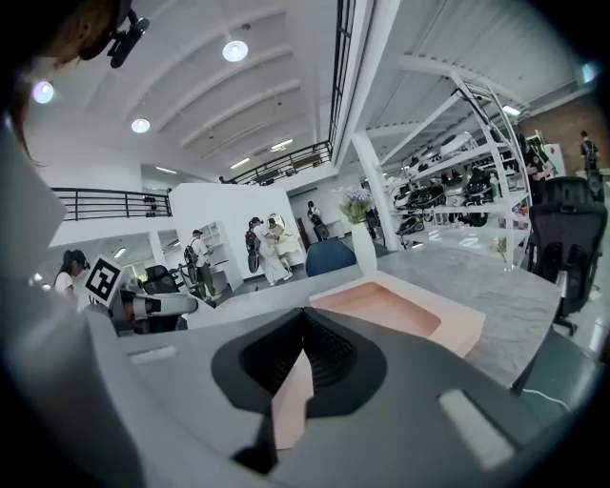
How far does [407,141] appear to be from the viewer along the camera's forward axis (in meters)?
1.254

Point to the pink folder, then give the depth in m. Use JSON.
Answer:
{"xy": [400, 315], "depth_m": 0.253}

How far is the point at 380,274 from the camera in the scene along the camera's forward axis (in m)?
0.394

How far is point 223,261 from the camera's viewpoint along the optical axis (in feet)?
11.927

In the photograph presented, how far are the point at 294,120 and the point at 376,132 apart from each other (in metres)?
4.781

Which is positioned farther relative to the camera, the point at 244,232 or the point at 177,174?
the point at 177,174

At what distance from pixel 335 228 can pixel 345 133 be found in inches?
133.99

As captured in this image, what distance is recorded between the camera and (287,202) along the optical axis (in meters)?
3.500

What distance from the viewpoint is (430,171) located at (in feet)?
3.661

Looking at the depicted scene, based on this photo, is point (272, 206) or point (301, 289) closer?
point (301, 289)

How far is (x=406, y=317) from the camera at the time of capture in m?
0.239

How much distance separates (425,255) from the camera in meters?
0.496

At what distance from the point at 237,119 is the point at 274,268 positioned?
5.892 meters

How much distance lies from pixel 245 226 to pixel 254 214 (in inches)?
15.70

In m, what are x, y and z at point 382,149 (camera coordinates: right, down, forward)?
(2.328, -2.705, 3.647)

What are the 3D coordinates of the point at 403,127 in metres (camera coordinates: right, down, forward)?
(2.364, -2.689, 2.553)

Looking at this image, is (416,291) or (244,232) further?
(244,232)

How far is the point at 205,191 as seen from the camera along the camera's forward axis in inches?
140.02
